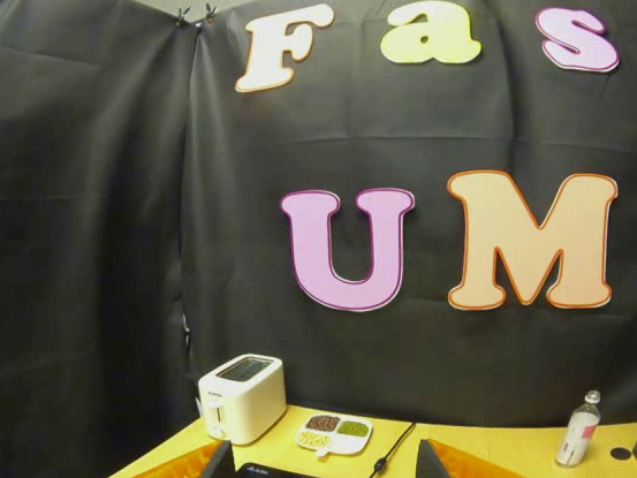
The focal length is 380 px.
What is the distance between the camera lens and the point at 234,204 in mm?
896

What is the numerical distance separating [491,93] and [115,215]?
892 millimetres

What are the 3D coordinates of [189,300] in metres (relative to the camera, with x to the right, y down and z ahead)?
(-0.355, 0.182, 0.952)

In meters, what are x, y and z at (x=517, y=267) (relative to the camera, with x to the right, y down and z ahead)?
(0.377, 0.052, 0.624)

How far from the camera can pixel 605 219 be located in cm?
55.2

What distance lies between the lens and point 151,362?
2.906 feet

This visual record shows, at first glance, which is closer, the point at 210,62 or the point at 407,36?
the point at 407,36

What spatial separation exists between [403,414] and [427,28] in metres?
1.006

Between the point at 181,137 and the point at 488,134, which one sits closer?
the point at 488,134

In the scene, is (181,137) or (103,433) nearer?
(103,433)

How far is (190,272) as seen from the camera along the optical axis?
37.41 inches

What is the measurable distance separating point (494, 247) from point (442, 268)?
115 mm

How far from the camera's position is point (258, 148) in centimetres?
86.5

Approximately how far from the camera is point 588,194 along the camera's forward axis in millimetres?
567

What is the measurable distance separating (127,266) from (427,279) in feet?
2.333

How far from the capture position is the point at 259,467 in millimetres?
501

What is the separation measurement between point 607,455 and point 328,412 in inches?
25.82

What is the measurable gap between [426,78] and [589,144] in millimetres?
367

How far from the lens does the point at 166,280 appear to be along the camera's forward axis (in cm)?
94.8

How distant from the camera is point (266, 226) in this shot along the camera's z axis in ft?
2.826

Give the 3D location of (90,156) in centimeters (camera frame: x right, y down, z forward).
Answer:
(-52.6, -23.6, 72.2)
